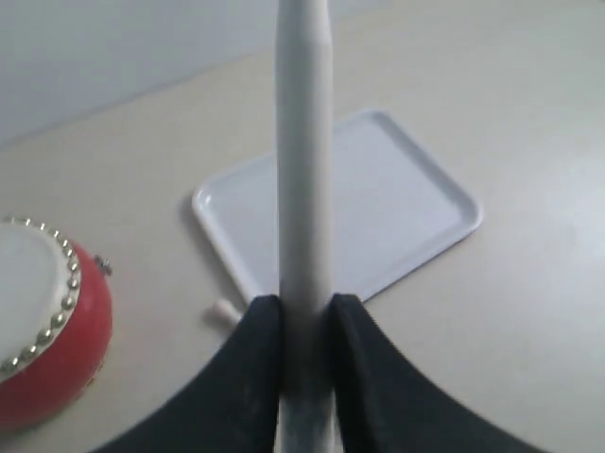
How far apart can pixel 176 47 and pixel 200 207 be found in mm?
202

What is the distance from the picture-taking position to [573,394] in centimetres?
39.5

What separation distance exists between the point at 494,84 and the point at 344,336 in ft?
2.012

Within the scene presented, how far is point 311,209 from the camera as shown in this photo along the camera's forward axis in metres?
0.106

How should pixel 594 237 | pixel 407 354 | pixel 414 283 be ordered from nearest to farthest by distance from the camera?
pixel 407 354 < pixel 414 283 < pixel 594 237

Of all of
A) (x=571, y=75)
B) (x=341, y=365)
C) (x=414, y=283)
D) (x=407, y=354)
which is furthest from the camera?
(x=571, y=75)

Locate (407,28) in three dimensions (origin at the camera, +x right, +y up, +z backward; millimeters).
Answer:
(156, 258, -683)

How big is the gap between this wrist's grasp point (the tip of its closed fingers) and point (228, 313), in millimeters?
308

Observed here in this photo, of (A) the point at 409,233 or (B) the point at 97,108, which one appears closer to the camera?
(A) the point at 409,233

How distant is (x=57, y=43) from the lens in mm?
464

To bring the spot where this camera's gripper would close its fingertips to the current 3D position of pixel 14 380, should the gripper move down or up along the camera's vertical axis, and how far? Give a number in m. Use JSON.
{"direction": "down", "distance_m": 0.077}

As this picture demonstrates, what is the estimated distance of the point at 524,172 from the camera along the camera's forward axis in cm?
53.5

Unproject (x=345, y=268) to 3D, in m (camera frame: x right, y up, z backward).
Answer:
(0.043, -0.061, -0.449)

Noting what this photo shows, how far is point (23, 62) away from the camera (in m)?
0.459

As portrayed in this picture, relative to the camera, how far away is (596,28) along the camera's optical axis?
711mm

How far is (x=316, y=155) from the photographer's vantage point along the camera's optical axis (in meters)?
0.105

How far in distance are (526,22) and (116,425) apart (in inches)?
29.26

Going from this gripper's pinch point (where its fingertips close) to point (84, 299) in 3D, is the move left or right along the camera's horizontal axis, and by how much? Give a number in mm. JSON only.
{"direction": "left", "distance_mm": 153}

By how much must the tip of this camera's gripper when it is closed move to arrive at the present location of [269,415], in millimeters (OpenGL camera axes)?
(-8, -8, 30)

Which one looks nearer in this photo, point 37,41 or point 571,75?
point 37,41

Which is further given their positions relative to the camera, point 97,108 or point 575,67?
point 575,67

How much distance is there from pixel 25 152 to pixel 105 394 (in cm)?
28.7

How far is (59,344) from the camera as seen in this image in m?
0.307

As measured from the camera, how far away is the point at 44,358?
300 mm

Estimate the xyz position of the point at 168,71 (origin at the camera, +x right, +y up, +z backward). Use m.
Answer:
(-0.159, 0.163, -0.565)

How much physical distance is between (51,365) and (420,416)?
308 millimetres

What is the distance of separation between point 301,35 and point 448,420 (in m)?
0.079
